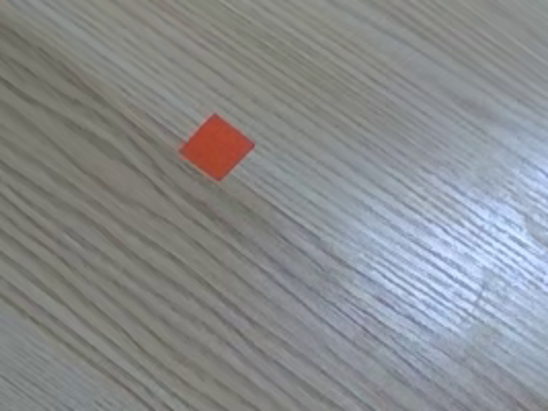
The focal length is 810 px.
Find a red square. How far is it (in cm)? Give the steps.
Pixel: (218, 146)
Endpoints: (198, 168), (234, 128)
Apparent size = √((234 - 198)² + (168 - 128)²) = 54 px
Real size ≈ 2.0 cm
Distance = focal length · real size / apparent size = 810 · 2.0 / 54 = 30.0 cm
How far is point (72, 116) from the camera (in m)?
0.29
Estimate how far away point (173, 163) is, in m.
0.29
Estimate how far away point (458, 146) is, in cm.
31.1
